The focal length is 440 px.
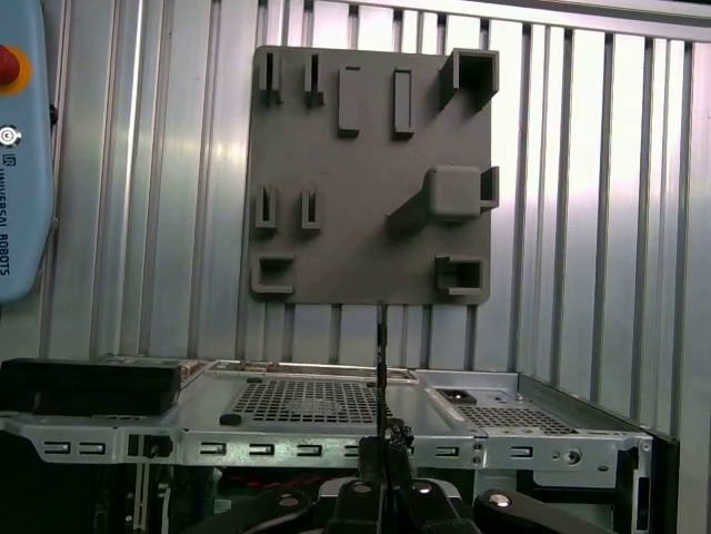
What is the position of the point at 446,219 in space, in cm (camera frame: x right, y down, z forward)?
(5.1, -2.9, 24.6)

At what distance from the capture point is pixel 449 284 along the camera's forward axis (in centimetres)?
36.5

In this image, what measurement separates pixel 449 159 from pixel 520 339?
17.0 centimetres

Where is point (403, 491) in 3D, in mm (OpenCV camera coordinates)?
(12, 57, 113)

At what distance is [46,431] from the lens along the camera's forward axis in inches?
7.63

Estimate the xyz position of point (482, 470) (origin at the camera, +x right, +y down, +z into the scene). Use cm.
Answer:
(6.5, 10.2, 22.5)

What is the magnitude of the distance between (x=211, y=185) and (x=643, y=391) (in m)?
0.424

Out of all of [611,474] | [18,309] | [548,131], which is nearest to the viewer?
[611,474]

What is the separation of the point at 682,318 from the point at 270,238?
0.380m

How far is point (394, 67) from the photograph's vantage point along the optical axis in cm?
37.5

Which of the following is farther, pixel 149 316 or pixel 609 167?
pixel 609 167

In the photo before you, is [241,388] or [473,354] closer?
[241,388]

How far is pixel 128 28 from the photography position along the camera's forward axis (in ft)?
1.192

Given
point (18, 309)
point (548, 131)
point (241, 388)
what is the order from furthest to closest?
point (548, 131), point (18, 309), point (241, 388)

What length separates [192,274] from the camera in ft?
1.198

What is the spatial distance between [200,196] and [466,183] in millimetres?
229

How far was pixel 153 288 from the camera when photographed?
14.27 inches

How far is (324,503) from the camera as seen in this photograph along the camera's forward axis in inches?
4.27

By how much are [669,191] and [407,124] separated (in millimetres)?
255

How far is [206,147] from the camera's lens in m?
0.367

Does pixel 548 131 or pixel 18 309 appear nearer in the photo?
pixel 18 309

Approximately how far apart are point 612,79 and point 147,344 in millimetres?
475

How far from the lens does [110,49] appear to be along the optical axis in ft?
1.183
